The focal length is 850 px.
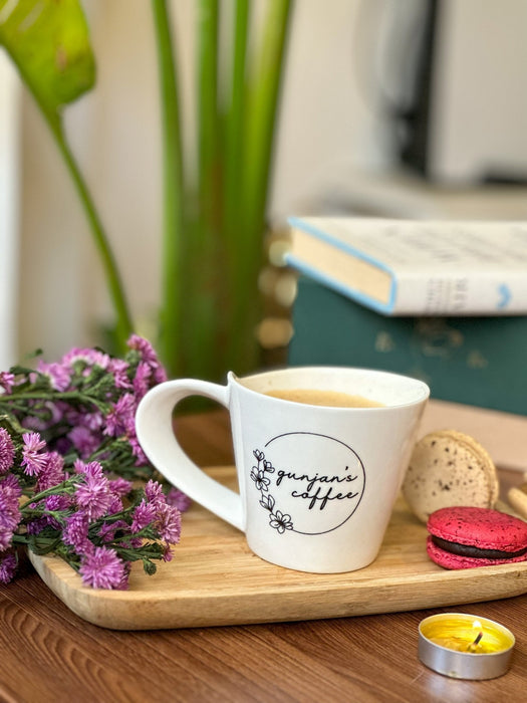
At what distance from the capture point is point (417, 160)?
6.98 ft

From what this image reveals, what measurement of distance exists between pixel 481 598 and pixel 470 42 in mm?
1936

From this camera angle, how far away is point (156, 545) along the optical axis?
46 centimetres

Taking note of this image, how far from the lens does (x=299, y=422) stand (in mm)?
465

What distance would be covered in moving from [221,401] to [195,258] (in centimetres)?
54

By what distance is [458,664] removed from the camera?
412 mm

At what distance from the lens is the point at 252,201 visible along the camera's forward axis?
3.36 feet

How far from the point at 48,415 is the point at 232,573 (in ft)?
0.61

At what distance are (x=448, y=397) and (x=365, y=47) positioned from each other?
1572 mm

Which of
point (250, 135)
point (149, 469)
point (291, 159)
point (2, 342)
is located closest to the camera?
point (149, 469)

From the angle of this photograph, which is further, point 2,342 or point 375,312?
point 2,342

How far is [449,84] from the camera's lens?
84.8 inches

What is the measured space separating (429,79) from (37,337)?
109 cm

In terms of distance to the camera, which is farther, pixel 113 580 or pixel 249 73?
pixel 249 73

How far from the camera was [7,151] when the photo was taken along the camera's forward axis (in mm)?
1559

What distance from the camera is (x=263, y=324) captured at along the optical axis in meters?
1.26

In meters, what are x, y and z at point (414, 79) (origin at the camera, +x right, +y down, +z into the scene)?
(0.37, -0.66, 2.07)

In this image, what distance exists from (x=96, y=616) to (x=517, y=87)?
2.16m

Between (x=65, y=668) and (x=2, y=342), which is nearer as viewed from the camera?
(x=65, y=668)

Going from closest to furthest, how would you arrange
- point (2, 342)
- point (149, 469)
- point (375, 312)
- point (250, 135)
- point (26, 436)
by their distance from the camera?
point (26, 436), point (149, 469), point (375, 312), point (250, 135), point (2, 342)

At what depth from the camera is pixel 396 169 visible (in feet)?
7.23

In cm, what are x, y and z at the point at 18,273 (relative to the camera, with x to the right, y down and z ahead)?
(-48, -15, 166)

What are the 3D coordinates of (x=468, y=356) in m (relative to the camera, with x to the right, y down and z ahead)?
(0.18, 0.00, 0.74)
